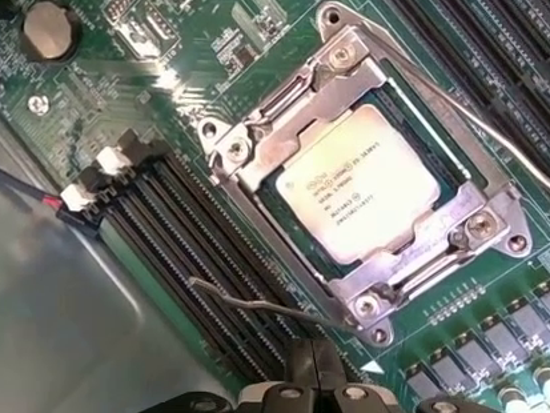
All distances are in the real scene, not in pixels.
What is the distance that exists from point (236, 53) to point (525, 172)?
0.334 feet

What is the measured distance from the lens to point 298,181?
175 millimetres

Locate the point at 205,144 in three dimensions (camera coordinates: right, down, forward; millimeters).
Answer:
(-25, -22, 187)

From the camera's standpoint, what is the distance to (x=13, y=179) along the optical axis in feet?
0.610

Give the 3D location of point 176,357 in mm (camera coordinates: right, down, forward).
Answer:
(-38, 58, 198)

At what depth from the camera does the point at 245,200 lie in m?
0.187

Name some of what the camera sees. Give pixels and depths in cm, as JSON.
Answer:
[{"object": "coin battery", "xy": [45, 27], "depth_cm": 18.9}, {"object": "cpu", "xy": [360, 184], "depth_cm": 17.0}, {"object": "metal-framed socket", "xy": [469, 224], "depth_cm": 16.6}]

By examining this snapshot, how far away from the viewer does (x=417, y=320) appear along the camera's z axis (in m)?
0.182

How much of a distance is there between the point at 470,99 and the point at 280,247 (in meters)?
0.079

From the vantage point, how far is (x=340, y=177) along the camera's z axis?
0.171 meters

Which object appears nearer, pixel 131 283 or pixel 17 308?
pixel 17 308

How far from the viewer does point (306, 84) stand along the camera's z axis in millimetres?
170

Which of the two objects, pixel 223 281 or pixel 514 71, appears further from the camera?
pixel 223 281

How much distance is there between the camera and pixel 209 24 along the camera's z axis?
0.180 metres

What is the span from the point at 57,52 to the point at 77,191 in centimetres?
5.2

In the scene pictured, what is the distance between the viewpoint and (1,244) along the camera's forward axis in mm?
168

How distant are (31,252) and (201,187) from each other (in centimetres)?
6.2
